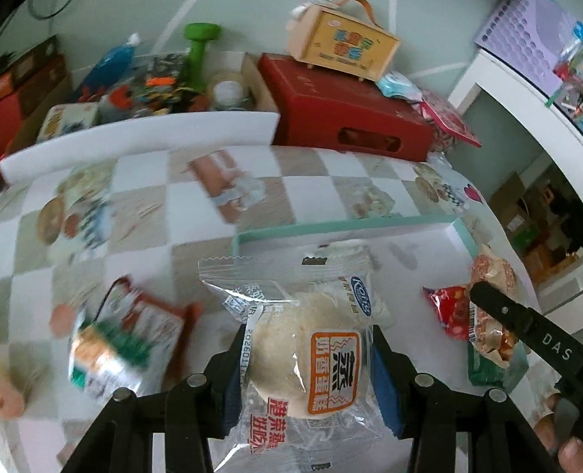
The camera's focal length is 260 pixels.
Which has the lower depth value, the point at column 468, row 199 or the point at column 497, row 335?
point at column 497, row 335
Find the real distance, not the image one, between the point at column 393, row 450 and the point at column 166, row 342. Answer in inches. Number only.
7.8
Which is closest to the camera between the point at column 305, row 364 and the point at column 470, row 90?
point at column 305, row 364
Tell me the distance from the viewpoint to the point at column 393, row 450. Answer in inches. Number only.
5.8
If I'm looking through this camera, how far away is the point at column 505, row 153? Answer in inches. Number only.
39.9
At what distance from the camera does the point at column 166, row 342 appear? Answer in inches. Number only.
5.8
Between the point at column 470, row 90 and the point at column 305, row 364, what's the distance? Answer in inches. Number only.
32.8
